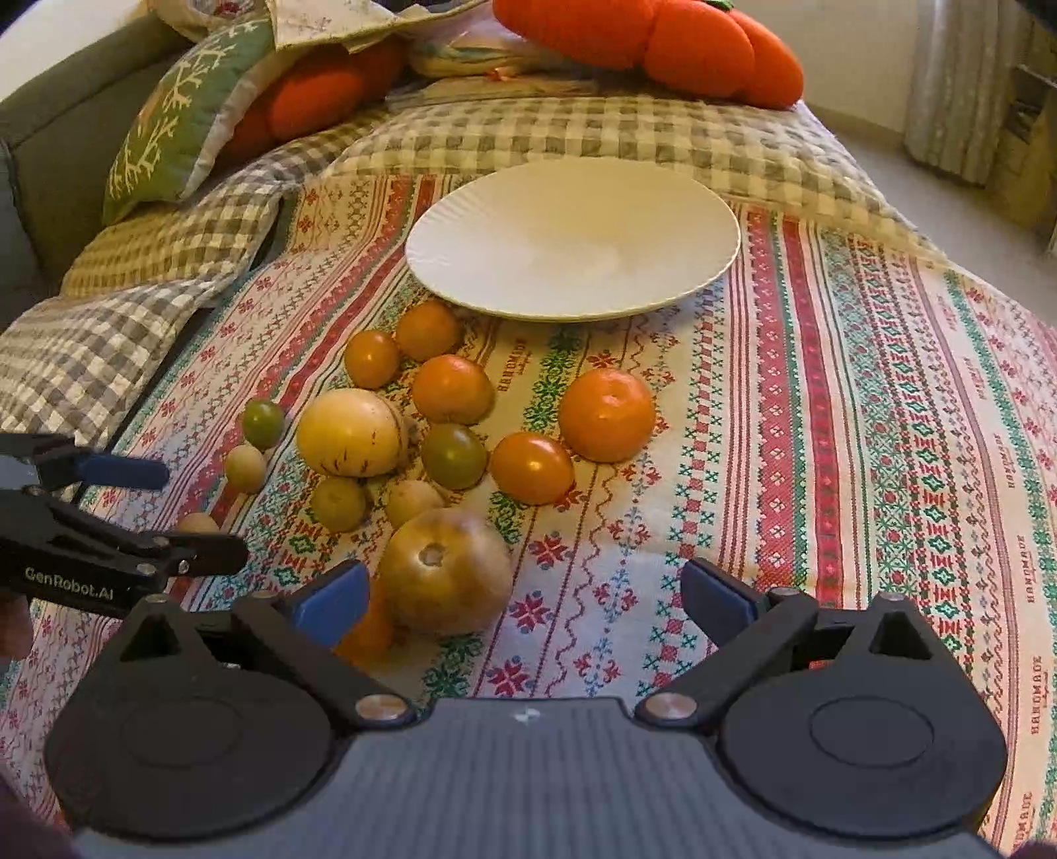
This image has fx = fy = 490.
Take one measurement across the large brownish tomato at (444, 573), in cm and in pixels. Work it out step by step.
True size ≈ 4.9 cm
Opposite edges: (437, 508), (451, 635)
Size in pixels = √((451 - 437)² + (635 - 508)²) = 128 px
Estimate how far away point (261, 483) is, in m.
0.247
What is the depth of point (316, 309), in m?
0.347
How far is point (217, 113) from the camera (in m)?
0.375
